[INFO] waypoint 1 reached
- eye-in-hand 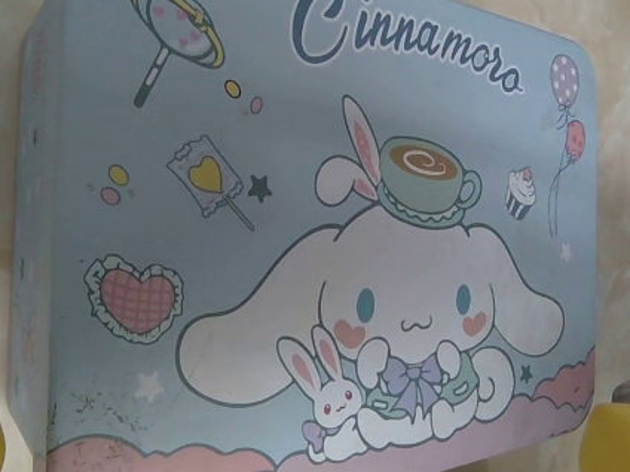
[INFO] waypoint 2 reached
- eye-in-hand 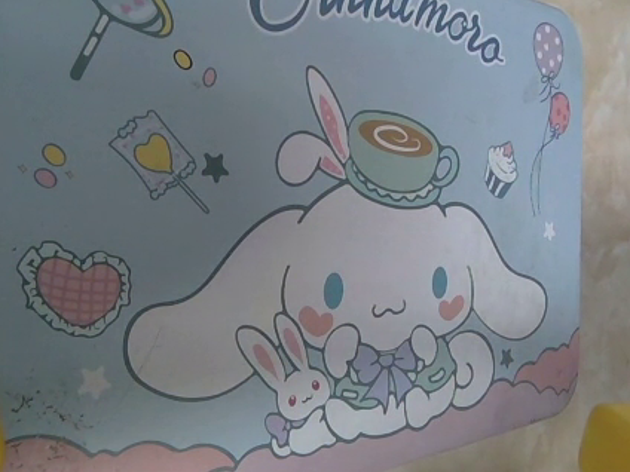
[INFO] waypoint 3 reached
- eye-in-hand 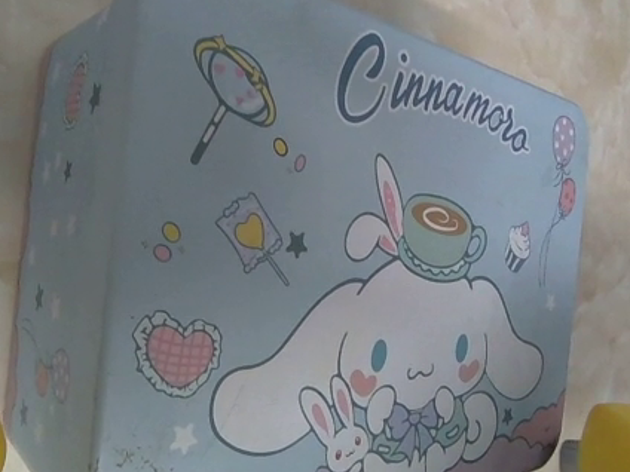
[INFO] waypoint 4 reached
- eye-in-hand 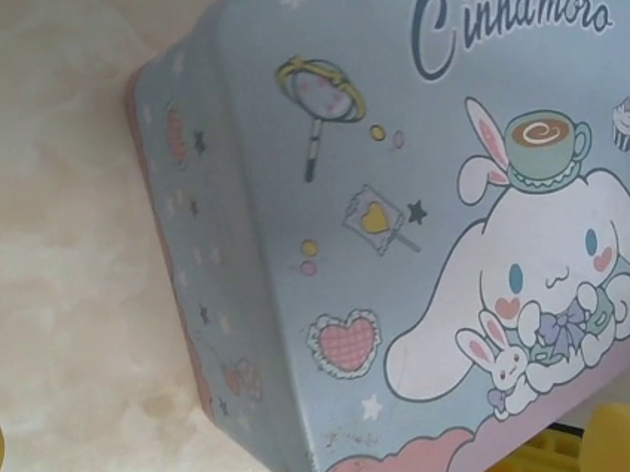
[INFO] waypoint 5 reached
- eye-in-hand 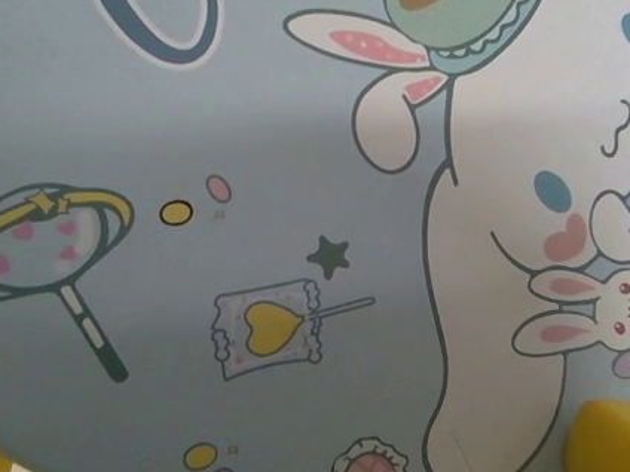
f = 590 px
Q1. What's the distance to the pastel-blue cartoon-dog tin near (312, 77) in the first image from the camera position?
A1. Approx. 13.4 cm

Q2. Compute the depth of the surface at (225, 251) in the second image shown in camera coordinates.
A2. Approx. 11.9 cm

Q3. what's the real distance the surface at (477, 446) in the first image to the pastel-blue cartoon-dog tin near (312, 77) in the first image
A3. Approx. 11.2 cm

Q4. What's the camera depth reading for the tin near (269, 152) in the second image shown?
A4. Approx. 12.4 cm

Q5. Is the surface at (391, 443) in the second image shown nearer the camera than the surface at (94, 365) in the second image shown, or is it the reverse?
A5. The surface at (94, 365) in the second image shown

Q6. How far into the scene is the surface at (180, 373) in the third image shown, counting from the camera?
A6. Approx. 11.4 cm

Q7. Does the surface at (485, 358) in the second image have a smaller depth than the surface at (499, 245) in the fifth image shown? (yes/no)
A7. No

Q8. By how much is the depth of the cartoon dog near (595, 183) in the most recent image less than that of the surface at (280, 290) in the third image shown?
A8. 3.2 cm

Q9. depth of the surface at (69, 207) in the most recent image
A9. Approx. 6.8 cm

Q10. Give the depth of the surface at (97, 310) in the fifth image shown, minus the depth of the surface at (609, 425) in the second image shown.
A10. -2.0 cm

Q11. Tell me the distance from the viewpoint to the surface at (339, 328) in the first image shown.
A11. Approx. 14.0 cm

